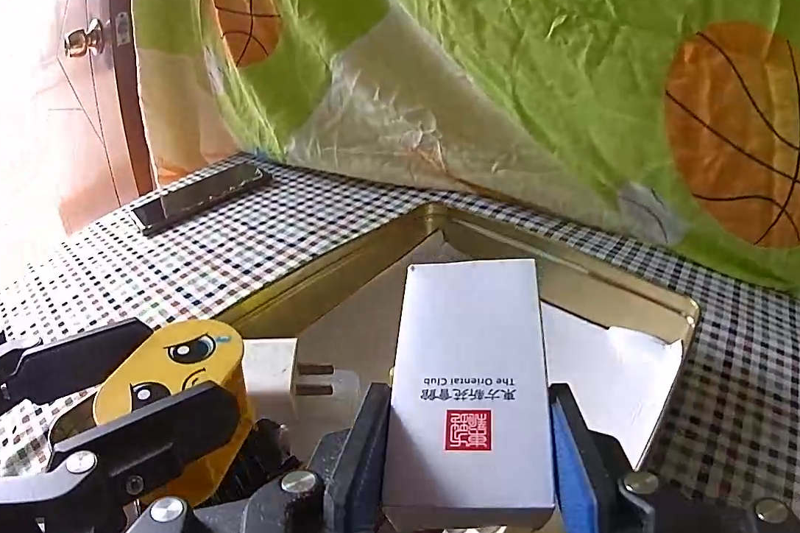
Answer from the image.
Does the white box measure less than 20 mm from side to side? no
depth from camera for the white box about 108 mm
